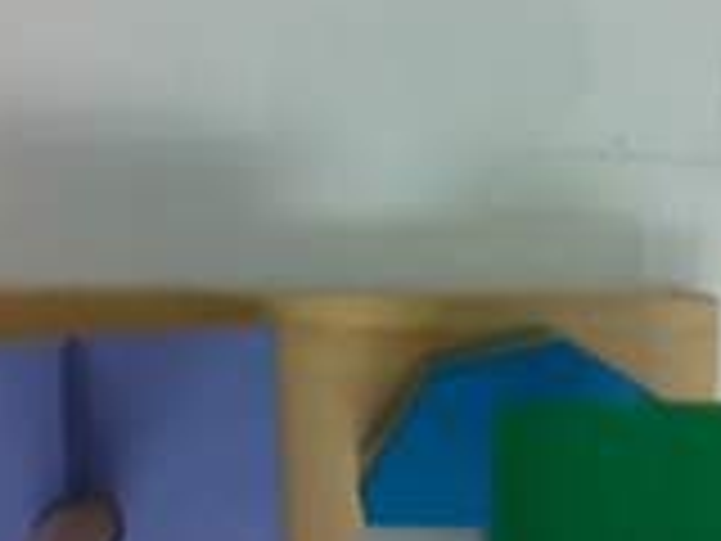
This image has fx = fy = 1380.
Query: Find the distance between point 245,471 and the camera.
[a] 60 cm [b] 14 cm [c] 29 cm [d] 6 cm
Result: [c]
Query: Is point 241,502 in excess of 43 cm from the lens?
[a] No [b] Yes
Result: [a]
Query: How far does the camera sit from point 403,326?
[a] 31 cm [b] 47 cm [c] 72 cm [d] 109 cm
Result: [a]
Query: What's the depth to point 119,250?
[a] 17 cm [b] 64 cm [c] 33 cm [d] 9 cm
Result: [c]
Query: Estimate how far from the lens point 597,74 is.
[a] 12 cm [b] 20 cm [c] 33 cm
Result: [c]
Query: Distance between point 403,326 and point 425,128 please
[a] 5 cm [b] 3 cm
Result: [a]
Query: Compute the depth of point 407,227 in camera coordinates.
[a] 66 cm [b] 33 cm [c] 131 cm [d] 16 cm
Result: [b]
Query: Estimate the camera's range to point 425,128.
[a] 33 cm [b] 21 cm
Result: [a]
